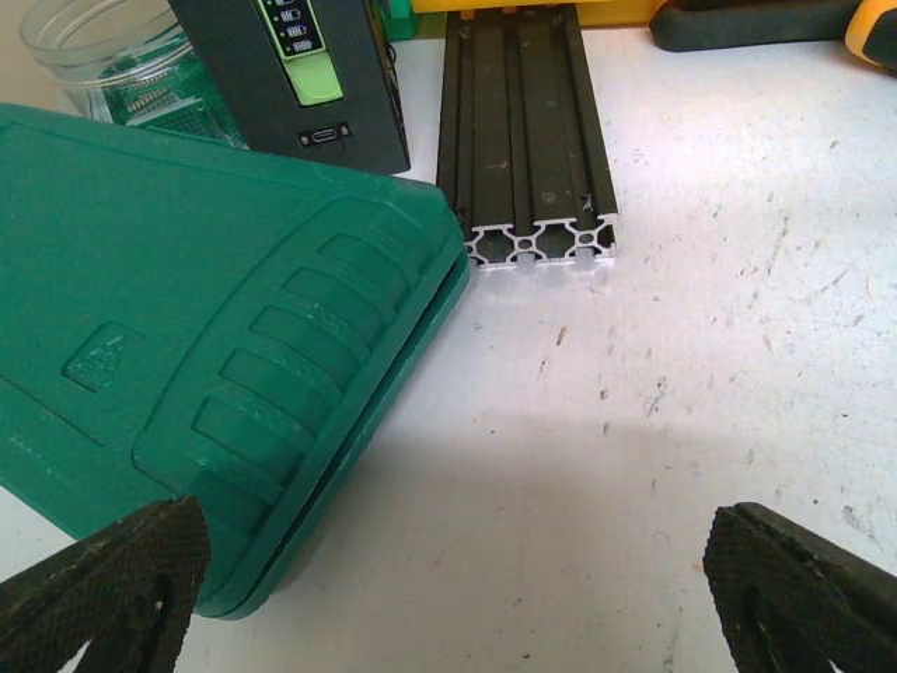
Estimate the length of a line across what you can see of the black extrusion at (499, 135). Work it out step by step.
Actual size ≈ 5.9 cm
Endpoints: (440, 140), (600, 129)
Apparent size = √((600 − 440)² + (140 − 129)²) = 160 px
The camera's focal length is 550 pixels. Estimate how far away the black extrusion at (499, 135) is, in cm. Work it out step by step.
Distance from the camera = focal length × actual size / apparent size = 550 × 5.9 / 160 = 20.3 cm
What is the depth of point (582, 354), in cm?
16.7
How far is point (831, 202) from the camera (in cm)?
18.4
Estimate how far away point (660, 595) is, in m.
0.127
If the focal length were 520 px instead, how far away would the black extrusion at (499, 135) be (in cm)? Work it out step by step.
Distance from the camera = focal length × actual size / apparent size = 520 × 5.9 / 160 = 19.2 cm
